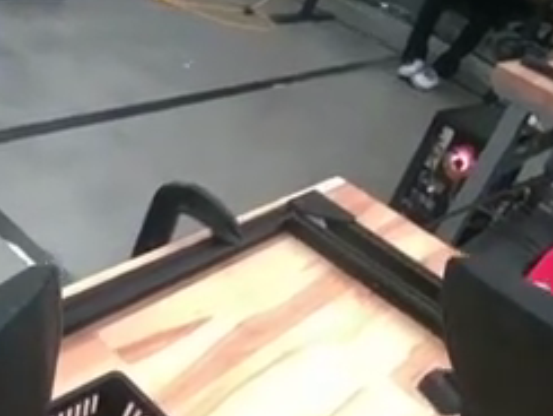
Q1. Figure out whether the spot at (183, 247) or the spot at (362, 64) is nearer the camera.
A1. spot at (183, 247)

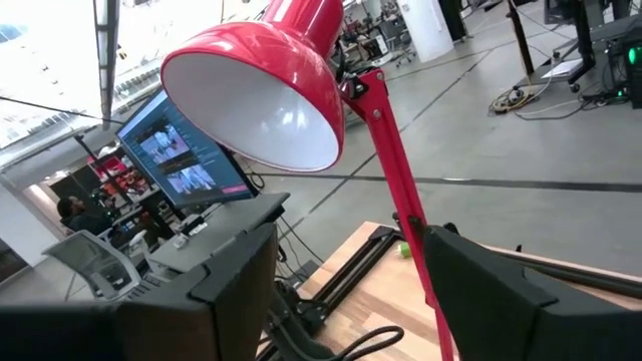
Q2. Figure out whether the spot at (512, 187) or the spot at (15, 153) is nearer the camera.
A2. spot at (512, 187)

